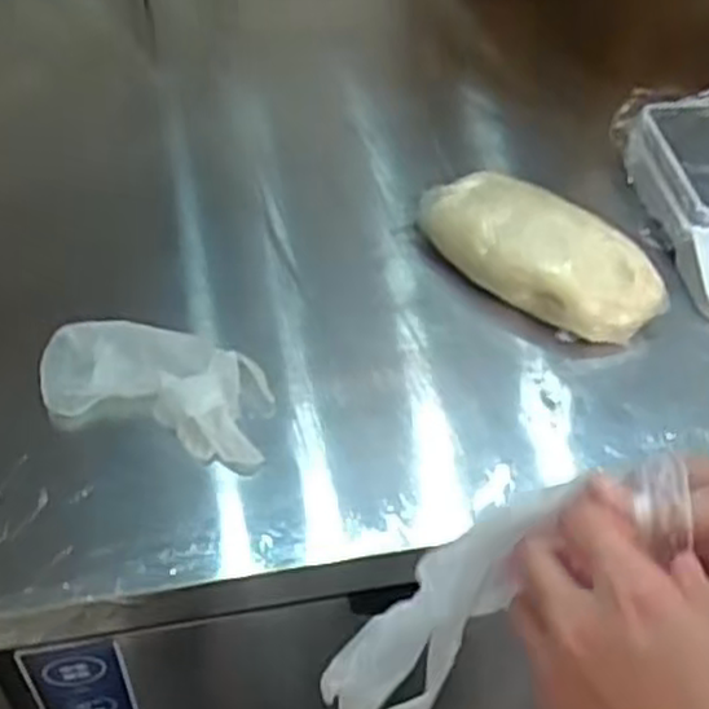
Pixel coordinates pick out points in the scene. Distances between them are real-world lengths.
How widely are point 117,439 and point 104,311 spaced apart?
108.5 cm

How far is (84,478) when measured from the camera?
0.633 m

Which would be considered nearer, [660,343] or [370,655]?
[370,655]

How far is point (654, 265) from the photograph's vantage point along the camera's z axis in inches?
30.02

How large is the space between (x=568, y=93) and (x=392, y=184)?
298 mm

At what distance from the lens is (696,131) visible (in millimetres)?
872

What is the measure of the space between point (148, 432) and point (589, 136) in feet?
2.314

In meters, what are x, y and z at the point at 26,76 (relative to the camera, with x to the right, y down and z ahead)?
(-0.419, -0.353, 1.185)

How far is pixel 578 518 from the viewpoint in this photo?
13.44 inches

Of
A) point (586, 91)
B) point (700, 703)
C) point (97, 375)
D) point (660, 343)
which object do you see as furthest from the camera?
point (586, 91)

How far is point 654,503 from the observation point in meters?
0.394

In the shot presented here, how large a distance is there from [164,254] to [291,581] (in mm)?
1070

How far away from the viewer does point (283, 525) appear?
0.613 meters

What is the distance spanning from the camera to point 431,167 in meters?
1.053

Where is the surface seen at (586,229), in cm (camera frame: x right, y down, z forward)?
(17.9, -9.5, 75.9)

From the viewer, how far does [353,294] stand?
30.20 inches

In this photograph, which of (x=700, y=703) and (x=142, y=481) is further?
(x=142, y=481)

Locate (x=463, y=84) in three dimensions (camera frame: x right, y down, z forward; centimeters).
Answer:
(11.4, -28.6, 104.2)

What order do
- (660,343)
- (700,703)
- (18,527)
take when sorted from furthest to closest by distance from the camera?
(660,343), (18,527), (700,703)

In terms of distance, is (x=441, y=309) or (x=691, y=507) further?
(x=441, y=309)

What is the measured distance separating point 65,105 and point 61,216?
27.1 centimetres

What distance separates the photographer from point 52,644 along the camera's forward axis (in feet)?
1.974

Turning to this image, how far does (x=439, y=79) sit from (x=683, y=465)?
27.58 inches
